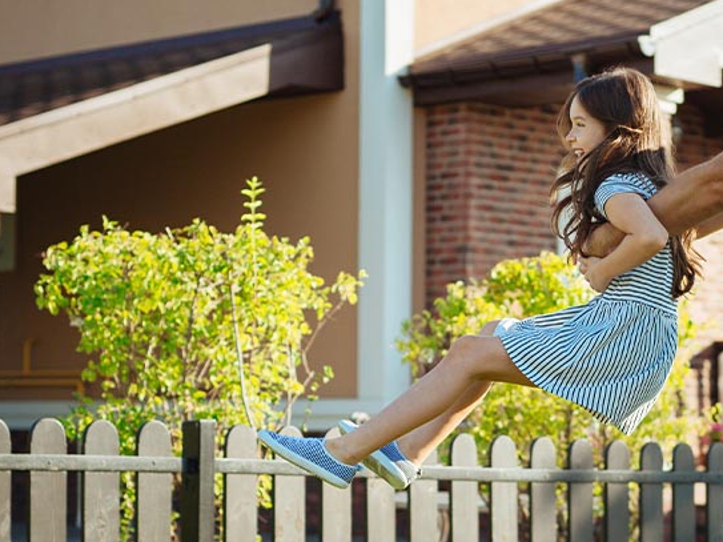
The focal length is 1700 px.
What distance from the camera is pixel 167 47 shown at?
1412 cm

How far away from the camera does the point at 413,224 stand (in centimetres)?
1291

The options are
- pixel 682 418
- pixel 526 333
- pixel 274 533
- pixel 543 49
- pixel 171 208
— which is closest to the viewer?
pixel 526 333

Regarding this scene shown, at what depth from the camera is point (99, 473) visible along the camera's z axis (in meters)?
6.53

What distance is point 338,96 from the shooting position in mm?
13022

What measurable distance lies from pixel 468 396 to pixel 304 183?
8859 millimetres

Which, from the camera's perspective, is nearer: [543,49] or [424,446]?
[424,446]

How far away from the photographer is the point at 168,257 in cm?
736

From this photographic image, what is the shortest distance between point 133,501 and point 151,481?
1.48 feet

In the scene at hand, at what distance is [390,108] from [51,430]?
22.2 feet

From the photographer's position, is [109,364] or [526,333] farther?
[109,364]

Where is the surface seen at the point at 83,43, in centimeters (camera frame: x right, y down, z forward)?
(-242, -198, 1499)

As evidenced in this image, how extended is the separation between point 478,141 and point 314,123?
1291 millimetres

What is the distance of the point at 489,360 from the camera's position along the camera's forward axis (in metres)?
4.37

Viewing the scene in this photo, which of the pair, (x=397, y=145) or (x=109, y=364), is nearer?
(x=109, y=364)

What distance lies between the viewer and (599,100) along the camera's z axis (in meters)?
4.56

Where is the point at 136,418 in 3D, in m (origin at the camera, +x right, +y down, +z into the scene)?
(-1.00, 0.65, 7.55)

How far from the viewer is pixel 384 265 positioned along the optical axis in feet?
41.4

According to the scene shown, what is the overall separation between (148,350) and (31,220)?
818 cm

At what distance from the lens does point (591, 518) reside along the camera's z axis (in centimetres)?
771

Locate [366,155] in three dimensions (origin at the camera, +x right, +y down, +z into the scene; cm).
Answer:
(4, -87, 1284)

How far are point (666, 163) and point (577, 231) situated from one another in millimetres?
317

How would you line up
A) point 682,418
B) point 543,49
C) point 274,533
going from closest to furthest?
point 274,533 < point 682,418 < point 543,49
